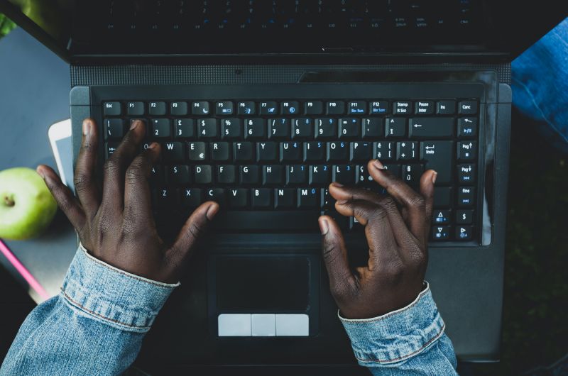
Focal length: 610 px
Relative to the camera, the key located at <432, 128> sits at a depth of 50.7 cm.
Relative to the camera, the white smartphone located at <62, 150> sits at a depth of 55.2 cm.
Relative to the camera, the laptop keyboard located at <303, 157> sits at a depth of 51.0 cm.
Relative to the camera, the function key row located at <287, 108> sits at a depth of 50.6 cm.
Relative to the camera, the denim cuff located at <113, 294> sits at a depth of 48.3 cm.
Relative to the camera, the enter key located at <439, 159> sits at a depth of 50.9 cm.
